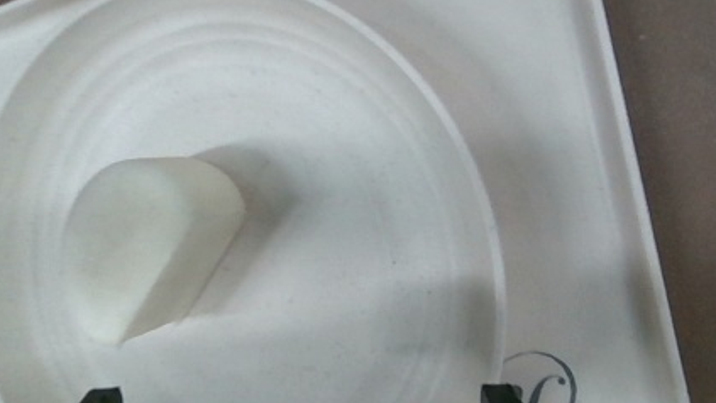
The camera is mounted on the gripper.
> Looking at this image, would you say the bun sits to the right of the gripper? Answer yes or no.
No.
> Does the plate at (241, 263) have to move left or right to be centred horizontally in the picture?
Right.
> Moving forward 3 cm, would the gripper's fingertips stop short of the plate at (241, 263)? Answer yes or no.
Yes.
